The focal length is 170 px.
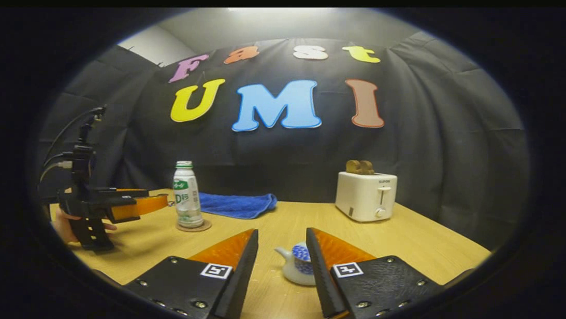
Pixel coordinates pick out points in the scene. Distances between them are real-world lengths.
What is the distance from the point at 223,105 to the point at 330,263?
86.7 centimetres

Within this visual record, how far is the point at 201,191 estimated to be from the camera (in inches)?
31.00

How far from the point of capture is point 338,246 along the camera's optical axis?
10.0 centimetres

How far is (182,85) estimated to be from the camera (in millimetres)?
857

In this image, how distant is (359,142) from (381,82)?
0.383 meters

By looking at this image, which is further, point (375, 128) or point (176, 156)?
point (176, 156)

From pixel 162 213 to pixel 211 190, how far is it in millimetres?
380

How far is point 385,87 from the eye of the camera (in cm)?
63.6

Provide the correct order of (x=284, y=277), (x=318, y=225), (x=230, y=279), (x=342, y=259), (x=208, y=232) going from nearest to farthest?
(x=230, y=279)
(x=342, y=259)
(x=284, y=277)
(x=208, y=232)
(x=318, y=225)

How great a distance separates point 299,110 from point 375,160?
0.396 metres

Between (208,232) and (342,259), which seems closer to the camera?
(342,259)

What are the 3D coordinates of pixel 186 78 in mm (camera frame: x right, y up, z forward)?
(-599, 641, 869)

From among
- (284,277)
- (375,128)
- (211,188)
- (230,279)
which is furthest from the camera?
(211,188)

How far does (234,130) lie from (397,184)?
2.581ft

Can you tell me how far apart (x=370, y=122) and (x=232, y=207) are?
65.3 cm

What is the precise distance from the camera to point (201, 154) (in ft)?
2.604

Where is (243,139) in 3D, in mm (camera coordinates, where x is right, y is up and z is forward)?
(-174, 107, 751)

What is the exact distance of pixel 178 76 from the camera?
85.5 cm

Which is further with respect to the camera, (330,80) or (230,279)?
(330,80)

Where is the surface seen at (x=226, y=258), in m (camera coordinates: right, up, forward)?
(-0.033, -0.067, 0.082)

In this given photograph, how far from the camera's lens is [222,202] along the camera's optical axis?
483 millimetres

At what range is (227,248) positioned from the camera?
0.316 ft

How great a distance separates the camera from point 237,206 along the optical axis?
46.1 centimetres
